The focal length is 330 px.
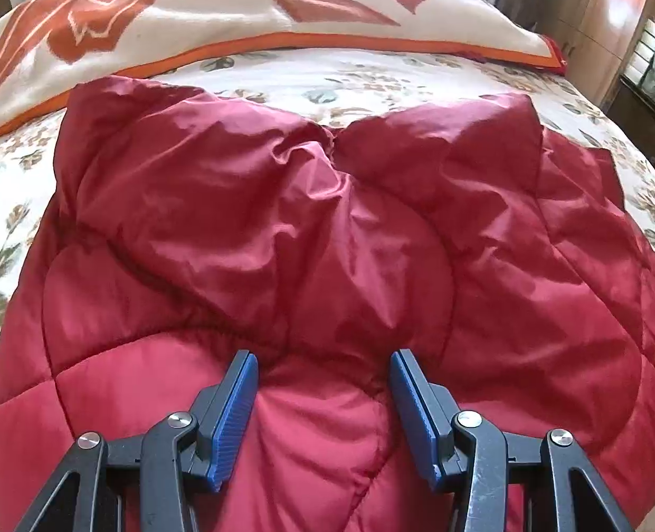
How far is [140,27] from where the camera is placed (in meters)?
0.41

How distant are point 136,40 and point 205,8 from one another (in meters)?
0.15

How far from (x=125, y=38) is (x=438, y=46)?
2.087ft

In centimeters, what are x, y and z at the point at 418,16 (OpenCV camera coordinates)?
(20.8, -56.2, 57.2)

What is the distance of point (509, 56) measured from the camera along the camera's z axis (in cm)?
67.5

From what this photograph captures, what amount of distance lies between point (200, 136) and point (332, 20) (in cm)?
61.9

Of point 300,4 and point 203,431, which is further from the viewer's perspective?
point 300,4

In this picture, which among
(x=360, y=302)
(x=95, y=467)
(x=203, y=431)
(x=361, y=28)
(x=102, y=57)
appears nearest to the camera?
(x=95, y=467)

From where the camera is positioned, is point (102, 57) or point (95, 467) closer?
point (95, 467)

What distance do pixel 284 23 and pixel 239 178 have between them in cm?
58.5

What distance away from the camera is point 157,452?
62 mm

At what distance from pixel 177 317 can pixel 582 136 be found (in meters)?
0.80

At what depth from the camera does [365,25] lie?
55.7cm

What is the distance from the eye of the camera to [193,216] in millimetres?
124

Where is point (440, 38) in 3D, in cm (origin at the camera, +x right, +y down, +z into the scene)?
(25.9, -51.8, 59.4)

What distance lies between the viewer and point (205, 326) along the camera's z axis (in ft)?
0.41

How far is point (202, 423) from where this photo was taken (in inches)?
3.02

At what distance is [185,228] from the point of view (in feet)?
0.41

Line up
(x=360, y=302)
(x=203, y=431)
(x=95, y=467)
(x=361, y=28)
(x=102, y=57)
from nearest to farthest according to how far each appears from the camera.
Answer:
1. (x=95, y=467)
2. (x=203, y=431)
3. (x=360, y=302)
4. (x=102, y=57)
5. (x=361, y=28)

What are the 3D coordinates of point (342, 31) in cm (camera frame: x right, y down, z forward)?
(3.3, -46.9, 54.6)

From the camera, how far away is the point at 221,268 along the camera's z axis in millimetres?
120

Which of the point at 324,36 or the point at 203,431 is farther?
the point at 324,36

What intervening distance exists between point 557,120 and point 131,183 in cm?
75.3
